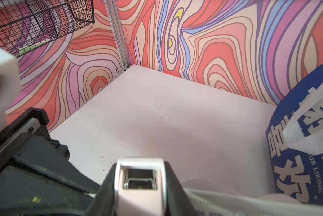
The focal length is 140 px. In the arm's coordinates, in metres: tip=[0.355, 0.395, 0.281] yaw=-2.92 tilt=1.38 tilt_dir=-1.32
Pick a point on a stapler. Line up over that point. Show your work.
Stapler: pixel (140, 202)
Spot straight below the gripper: (142, 170)
Error right in the picture ≈ 0.000 m
Error up in the picture ≈ -0.019 m
Picture right, in the arm's axes = (cos(yaw), sin(yaw)) = (cos(-2.92), sin(-2.92)) = (-0.976, -0.220)
Picture up, in the arm's axes = (-sin(yaw), cos(yaw)) = (0.220, -0.976)
Move = error right * picture right + error up * picture up = 0.000 * (-0.976, -0.220) + (-0.019) * (0.220, -0.976) = (-0.004, 0.019) m
New position = tip + move = (0.355, 0.395) + (-0.004, 0.019) = (0.351, 0.414) m
Length of the move = sqrt((-0.004)^2 + 0.019^2) = 0.019 m
Lined up already (within 0.02 m)? 0.019 < 0.02, so yes
